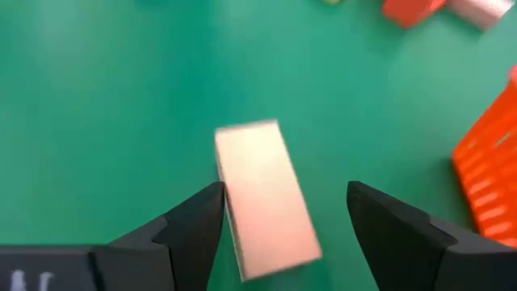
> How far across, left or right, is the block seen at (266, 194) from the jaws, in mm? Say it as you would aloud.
Left: eight millimetres
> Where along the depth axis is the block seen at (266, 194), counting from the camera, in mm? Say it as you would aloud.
Ninety-seven millimetres
